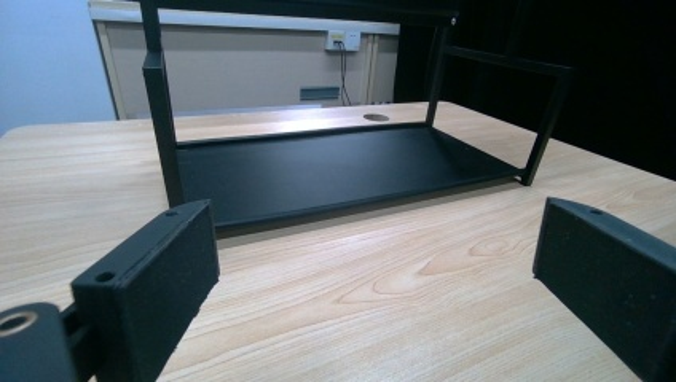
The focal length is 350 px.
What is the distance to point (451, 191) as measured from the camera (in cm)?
39.0

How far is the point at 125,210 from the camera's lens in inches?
12.51

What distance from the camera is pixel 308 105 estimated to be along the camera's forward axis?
1.786m

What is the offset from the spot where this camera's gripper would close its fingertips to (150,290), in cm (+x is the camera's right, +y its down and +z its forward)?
(-4.5, 1.1, -4.9)

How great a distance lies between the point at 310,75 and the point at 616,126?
1251 mm

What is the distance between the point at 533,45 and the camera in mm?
1309

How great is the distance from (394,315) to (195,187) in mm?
225

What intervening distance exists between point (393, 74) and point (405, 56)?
20.4 cm

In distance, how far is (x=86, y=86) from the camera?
132.0cm

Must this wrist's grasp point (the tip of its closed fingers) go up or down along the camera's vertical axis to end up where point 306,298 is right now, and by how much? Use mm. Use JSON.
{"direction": "down", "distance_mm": 66}

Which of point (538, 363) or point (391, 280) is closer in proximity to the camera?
point (538, 363)

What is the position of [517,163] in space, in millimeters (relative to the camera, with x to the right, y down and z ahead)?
(252, -39, 484)

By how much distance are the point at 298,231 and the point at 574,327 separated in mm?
213

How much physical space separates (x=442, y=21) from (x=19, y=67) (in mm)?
1479

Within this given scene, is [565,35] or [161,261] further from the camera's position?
[565,35]

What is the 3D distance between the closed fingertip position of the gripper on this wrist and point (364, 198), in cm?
22.4

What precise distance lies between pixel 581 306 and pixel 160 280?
0.095 metres

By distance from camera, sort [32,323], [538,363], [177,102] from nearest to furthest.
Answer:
1. [32,323]
2. [538,363]
3. [177,102]

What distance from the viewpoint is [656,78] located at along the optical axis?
3.232 feet

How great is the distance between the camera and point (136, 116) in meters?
1.458

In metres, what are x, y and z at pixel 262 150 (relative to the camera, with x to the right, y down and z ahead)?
(-0.093, -0.050, 0.427)

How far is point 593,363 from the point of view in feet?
0.670

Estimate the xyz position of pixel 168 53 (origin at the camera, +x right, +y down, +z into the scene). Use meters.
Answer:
(-0.691, -0.562, 1.399)

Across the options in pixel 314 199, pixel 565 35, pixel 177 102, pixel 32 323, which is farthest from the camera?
pixel 177 102

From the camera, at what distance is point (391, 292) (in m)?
0.245

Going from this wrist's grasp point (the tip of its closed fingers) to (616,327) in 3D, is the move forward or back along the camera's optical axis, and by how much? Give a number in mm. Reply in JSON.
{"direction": "back", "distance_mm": 41}

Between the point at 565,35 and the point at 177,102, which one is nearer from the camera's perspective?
the point at 565,35
